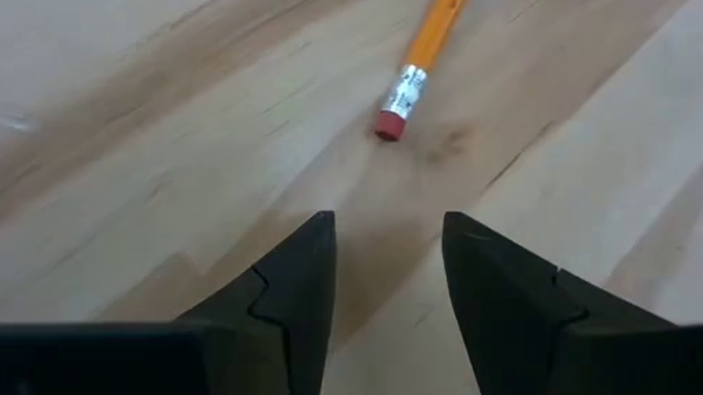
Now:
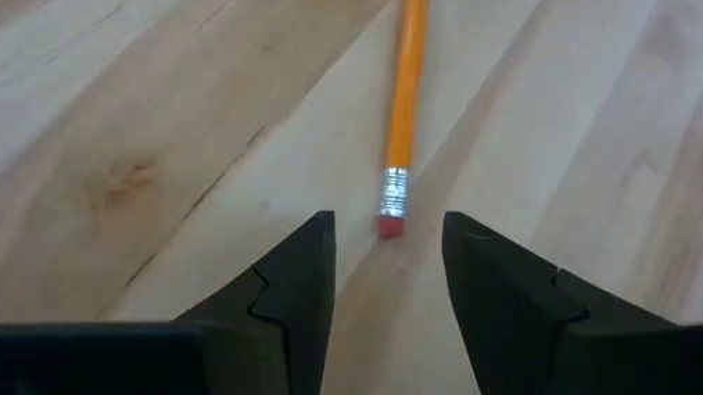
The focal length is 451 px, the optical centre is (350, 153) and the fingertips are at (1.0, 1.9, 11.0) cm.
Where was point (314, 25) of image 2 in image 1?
[601, 34]
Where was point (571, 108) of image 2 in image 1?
out of view
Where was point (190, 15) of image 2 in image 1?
[505, 10]
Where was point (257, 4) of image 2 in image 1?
[558, 8]
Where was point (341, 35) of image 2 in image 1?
[623, 47]
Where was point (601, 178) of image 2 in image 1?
out of view
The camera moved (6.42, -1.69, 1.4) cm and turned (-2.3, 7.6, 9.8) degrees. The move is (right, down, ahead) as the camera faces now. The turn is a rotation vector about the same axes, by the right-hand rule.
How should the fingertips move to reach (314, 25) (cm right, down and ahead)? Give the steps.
In image 1: (601, 34)
Lens distortion: small
Without the rotation = (601, 34) rotated by (2.3, -7.6, -9.8) degrees = (507, -12)
Shift in x = 507 - 314 = 193 px
Pixels from centre = 507 - 350 = 157 px
Depth = (focal length * move right - pixels from centre * move ahead) / shift = (451 * 6.42 - 157 * 1.4) / 193 = (2895.42 - 219.8) / 193 = 2675.62 / 193 = 13.9 cm
Right of the camera = (x - centre x) * depth / focal length = (314 - 350) * 13.9 / 451 = -1.1 cm
Down from the camera = (y - centre y) * depth / focal length = (25 - 153) * 13.9 / 451 = -3.9 cm
From the fingertips = (right, down, depth) - fingertips = (-1.1, -3.9, 13.9) - (1.0, 1.9, 11.0) = (-2.1, -5.8, 2.9) cm
Between the fingers? no
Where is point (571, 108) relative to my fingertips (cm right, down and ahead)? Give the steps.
In image 1: out of view, so can't triangulate
Depth ≈ 17.1 cm
Right of the camera = (x - centre x) * depth / focal length = (571 - 350) * 17.1 / 451 = 8.4 cm
Down from the camera = (y - centre y) * depth / focal length = (108 - 153) * 17.1 / 451 = -1.7 cm
From the fingertips = (right, down, depth) - fingertips = (8.4, -1.7, 17.1) - (1.0, 1.9, 11.0) = (7.4, -3.6, 6.1) cm
Between the fingers? no
